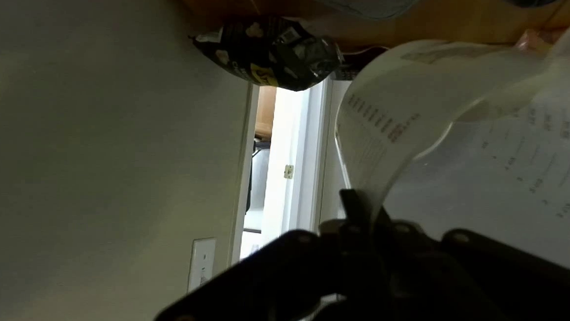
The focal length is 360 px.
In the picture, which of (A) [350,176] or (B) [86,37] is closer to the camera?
(A) [350,176]

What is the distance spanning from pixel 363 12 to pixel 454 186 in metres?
0.221

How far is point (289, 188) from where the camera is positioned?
4.906ft

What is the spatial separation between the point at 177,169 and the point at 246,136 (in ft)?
0.574

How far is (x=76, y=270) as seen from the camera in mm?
332

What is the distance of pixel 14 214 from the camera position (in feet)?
0.919

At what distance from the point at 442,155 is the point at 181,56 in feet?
1.175

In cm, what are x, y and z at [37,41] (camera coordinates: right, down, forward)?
(-19.4, -9.4, 29.1)

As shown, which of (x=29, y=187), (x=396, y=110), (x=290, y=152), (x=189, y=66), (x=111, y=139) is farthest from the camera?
(x=290, y=152)

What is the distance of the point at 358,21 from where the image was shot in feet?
1.297

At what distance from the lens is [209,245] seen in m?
0.529

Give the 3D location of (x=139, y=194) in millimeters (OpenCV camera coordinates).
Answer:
(-159, 38, 399)

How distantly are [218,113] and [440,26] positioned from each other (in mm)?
315

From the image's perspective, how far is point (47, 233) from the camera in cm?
30.5

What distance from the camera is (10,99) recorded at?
10.82 inches

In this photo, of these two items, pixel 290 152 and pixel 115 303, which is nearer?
pixel 115 303

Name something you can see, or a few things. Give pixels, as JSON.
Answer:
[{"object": "clear jug", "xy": [469, 193]}]

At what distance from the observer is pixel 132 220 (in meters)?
0.391
